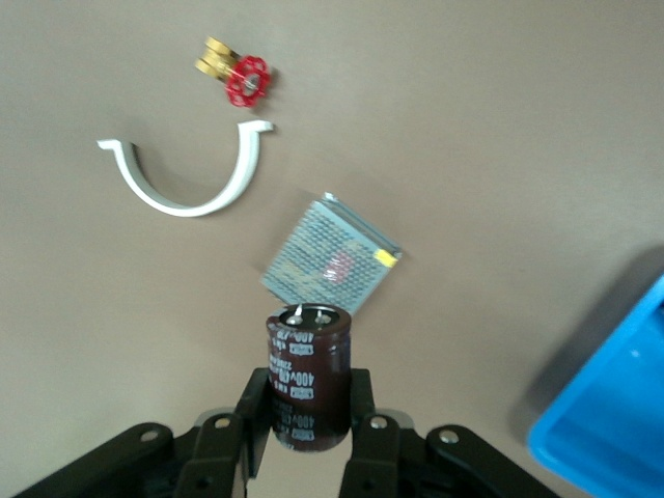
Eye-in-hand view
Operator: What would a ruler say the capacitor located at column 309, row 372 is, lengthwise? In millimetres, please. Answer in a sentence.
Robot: The actual length of the capacitor located at column 309, row 372 is close to 50 mm.
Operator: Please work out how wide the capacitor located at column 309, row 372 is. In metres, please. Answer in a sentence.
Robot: The capacitor located at column 309, row 372 is approximately 0.028 m in width.
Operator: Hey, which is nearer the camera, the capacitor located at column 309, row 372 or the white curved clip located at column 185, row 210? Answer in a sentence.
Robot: Comparing how far the capacitor located at column 309, row 372 and the white curved clip located at column 185, row 210 are from the camera, the nearer is the capacitor.
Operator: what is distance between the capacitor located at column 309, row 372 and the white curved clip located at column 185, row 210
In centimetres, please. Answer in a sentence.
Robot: The estimated distance from the white curved clip located at column 185, row 210 to the capacitor located at column 309, row 372 is 36.8 cm.
